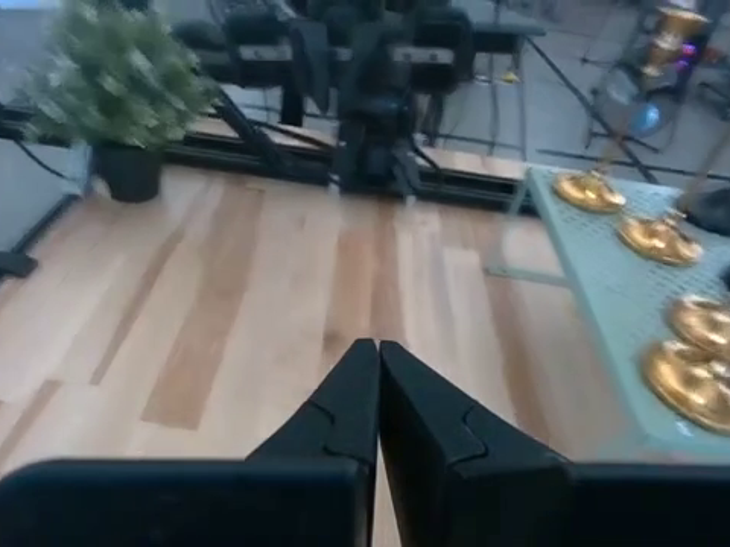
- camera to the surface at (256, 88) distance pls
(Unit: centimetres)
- 90.7 centimeters
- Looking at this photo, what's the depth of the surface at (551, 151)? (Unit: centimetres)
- 310.2 centimeters
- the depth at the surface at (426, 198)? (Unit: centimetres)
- 70.1 centimeters
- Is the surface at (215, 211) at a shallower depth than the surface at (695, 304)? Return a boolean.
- false
